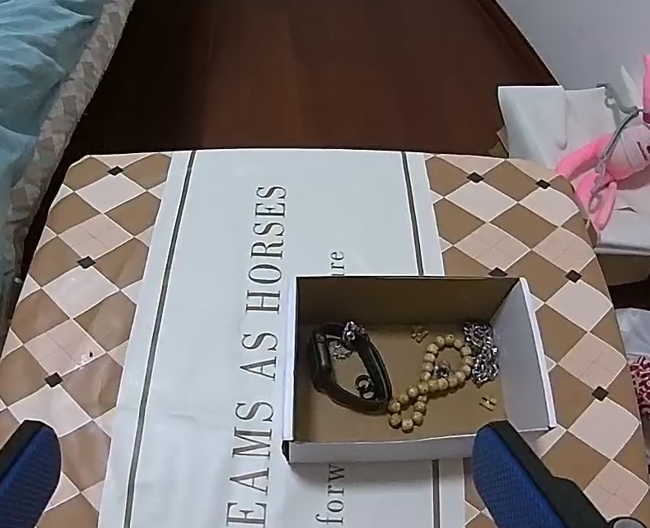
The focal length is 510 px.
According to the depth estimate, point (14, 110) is 45.8 centimetres from the camera.
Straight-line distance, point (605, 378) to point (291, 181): 35.5 centimetres.
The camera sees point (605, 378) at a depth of 39.1 centimetres.
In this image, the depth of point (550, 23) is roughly 122.7 centimetres.
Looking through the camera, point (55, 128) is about 56.7 centimetres away.
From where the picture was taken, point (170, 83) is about 130.9 centimetres away.
